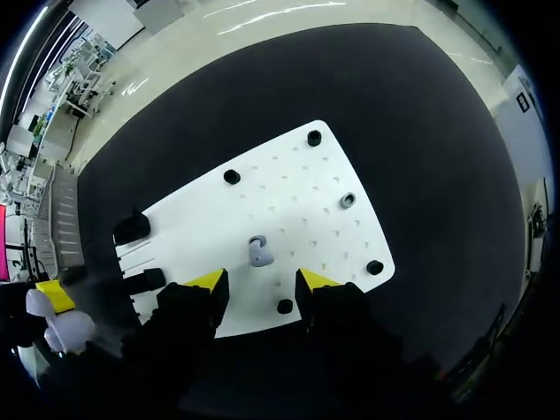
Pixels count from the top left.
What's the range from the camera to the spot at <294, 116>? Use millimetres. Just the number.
171
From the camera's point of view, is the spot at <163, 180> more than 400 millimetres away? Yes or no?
No.
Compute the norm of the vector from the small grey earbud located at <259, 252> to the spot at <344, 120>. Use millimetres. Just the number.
147
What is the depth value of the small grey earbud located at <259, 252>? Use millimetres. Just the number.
128
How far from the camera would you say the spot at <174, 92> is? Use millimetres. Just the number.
205
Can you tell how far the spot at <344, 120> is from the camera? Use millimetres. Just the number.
164
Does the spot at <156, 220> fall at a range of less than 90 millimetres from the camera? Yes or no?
No.
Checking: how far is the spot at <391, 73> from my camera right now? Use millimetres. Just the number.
164
